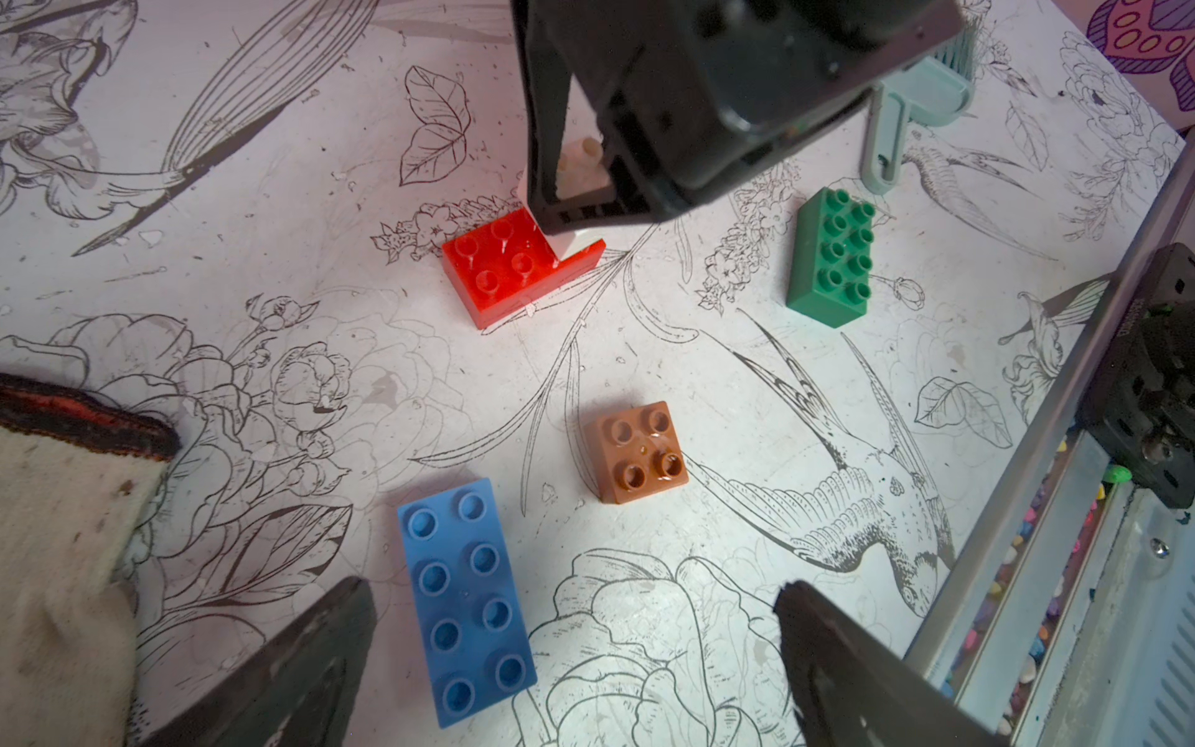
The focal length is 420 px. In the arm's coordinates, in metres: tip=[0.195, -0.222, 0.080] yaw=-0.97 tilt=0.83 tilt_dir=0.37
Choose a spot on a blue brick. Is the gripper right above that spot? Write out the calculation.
Blue brick: pixel (458, 561)
Spot straight below the gripper: (533, 568)
Error right in the image: about -0.029 m
Error up in the image: about 0.004 m
Image right, in the arm's axes = (cos(yaw), sin(yaw)) = (cos(-0.97), sin(-0.97)) = (0.565, -0.825)
Image up, in the arm's axes = (-sin(yaw), cos(yaw)) = (0.825, 0.565)
Move = error right * image right + error up * image up = -0.029 * (0.565, -0.825) + 0.004 * (0.825, 0.565) = (-0.013, 0.026) m
New position = tip + move = (0.195, -0.222) + (-0.013, 0.026) = (0.182, -0.196) m
Distance to move = sqrt((-0.013)^2 + 0.026^2) = 0.029 m
Lined up (within 0.02 m)? 0.029 >= 0.02, so no
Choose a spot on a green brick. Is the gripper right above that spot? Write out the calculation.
Green brick: pixel (831, 247)
Spot straight below the gripper: (533, 568)
Error right in the image: about 0.148 m
Error up in the image: about 0.141 m
Image right, in the arm's axes = (cos(yaw), sin(yaw)) = (cos(-0.97), sin(-0.97)) = (0.565, -0.825)
Image up, in the arm's axes = (-sin(yaw), cos(yaw)) = (0.825, 0.565)
Move = error right * image right + error up * image up = 0.148 * (0.565, -0.825) + 0.141 * (0.825, 0.565) = (0.200, -0.042) m
New position = tip + move = (0.195, -0.222) + (0.200, -0.042) = (0.395, -0.264) m
Distance to move = sqrt(0.200^2 + (-0.042)^2) = 0.204 m
Lined up (within 0.02 m)? 0.204 >= 0.02, so no
